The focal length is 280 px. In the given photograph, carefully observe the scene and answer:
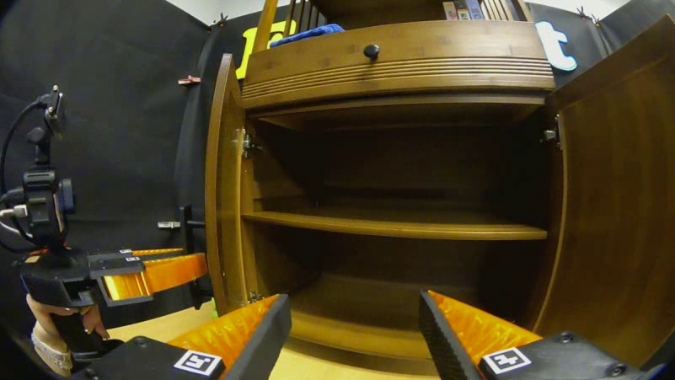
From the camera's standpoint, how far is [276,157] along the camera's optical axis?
619 millimetres

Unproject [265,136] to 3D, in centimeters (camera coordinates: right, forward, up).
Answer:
(-16.2, 57.3, 13.4)

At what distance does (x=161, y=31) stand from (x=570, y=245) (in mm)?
1504

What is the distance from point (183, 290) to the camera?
2.886ft

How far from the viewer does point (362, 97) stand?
410 mm

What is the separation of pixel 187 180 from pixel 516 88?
1.12 meters

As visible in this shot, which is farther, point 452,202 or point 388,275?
point 388,275

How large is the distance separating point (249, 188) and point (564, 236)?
0.55m

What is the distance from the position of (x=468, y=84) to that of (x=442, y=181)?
0.41 m

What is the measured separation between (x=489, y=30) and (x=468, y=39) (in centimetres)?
4.5

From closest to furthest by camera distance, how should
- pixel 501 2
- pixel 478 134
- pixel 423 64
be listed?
pixel 423 64 < pixel 501 2 < pixel 478 134

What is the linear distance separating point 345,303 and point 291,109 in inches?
21.80

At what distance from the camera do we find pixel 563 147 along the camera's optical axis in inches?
10.11

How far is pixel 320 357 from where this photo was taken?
500 millimetres

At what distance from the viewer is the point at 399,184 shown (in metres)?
0.74

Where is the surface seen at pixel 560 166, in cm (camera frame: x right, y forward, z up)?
(29.4, 26.7, 3.0)

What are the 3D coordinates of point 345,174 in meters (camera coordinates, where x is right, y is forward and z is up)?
(0.023, 0.807, 0.051)

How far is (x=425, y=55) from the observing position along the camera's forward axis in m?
0.36

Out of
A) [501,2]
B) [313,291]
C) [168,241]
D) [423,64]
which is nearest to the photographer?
[423,64]

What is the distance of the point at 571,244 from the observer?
0.23 metres

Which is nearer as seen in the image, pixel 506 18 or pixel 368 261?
pixel 506 18

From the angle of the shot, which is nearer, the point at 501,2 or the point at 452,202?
the point at 501,2

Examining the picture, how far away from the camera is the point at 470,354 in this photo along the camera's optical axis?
7.5cm
